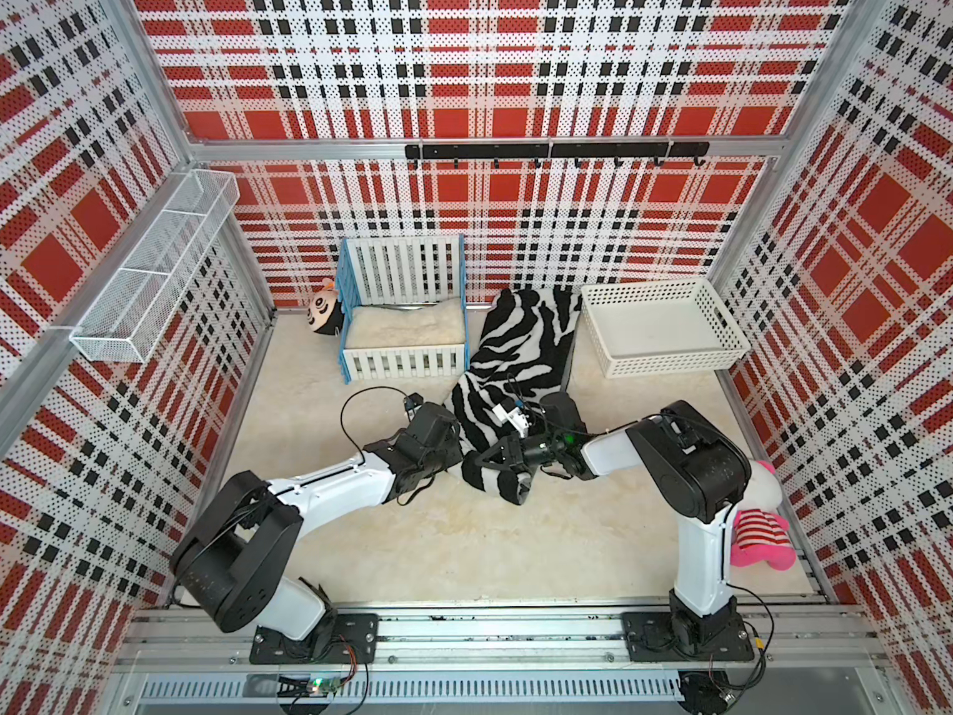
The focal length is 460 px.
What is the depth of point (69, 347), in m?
0.62
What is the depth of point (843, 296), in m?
0.81
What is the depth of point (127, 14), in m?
0.73
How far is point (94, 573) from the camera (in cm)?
69.3
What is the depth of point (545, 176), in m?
1.00
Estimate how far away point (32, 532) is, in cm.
60.0
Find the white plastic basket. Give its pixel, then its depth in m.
(699, 336), 1.182 m
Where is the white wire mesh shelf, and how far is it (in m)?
(165, 272), 0.709 m
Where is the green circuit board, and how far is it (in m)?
(289, 686), 0.735 m
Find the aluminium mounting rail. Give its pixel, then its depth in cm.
(424, 659), 74.3 cm
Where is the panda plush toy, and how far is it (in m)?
(324, 314), 1.113 m
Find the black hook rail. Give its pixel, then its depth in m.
(661, 151), 0.905 m
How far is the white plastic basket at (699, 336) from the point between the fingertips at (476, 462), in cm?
69.4
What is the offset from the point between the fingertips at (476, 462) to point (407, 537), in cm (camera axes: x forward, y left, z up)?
-4.8, 13.1, -12.8
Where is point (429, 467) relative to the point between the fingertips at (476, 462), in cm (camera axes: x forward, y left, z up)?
-17.7, 7.9, 3.5
